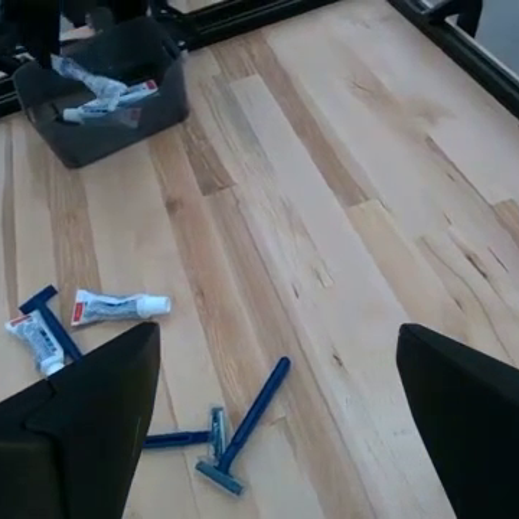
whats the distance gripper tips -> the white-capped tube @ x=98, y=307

15.0 inches

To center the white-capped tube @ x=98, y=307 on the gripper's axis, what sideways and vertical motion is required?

5.7 inches left, then 5.8 inches down

